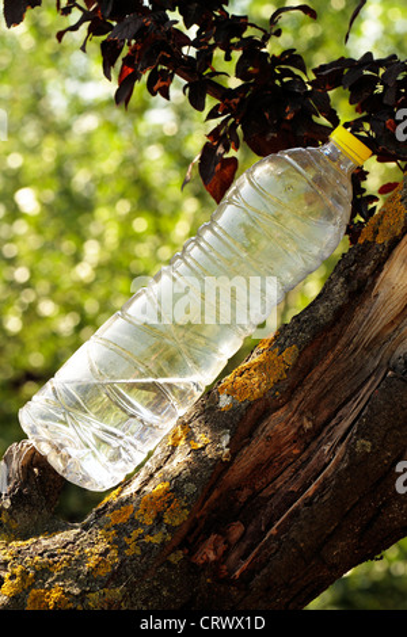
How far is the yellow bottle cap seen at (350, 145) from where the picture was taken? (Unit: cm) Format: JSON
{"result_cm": 72.9}
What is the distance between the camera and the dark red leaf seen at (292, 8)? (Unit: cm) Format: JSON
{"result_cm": 72.6}
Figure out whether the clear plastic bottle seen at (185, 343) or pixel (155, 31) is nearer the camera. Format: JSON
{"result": "pixel (155, 31)"}
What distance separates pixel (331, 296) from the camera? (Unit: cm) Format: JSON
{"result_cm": 71.8}
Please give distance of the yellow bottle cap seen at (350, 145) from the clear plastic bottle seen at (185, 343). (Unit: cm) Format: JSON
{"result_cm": 21.7}
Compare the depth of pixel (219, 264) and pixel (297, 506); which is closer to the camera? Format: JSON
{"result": "pixel (297, 506)"}
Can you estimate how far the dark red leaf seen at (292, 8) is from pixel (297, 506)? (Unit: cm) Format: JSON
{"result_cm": 32.4}
